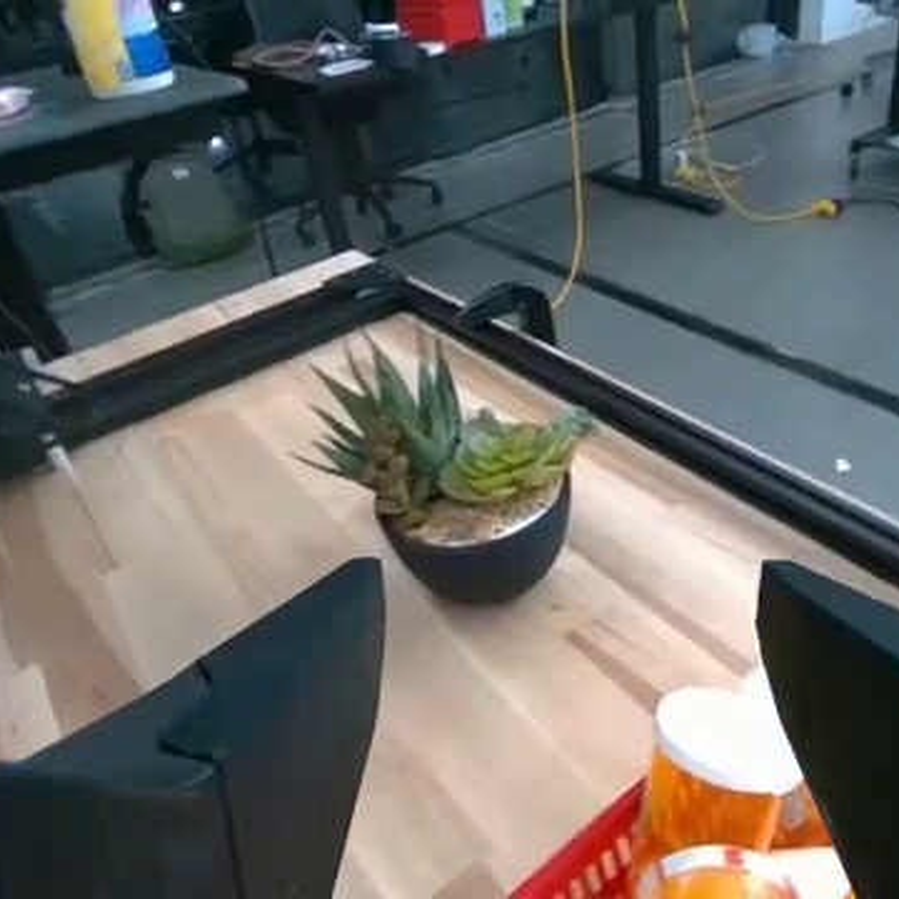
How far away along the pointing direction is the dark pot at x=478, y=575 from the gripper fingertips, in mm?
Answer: Around 253 millimeters
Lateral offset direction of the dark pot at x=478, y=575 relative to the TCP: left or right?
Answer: Left
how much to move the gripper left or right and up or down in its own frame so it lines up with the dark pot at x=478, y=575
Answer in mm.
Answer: Left: 26 millimeters; down: 142 millimeters
